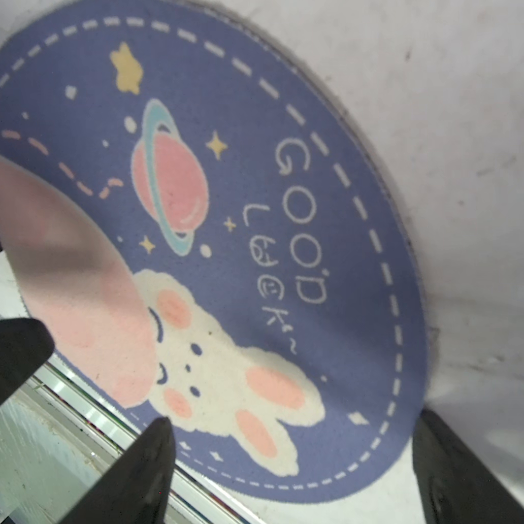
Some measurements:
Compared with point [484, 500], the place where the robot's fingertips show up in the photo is higher.
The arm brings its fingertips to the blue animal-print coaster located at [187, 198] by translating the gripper 1.2 inches to the left, 2.1 inches up and 1.2 inches forward.
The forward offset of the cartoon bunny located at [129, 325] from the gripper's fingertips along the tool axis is 2.0 inches.
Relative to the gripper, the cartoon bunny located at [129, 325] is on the left.
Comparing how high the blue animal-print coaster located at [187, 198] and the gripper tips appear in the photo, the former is higher.
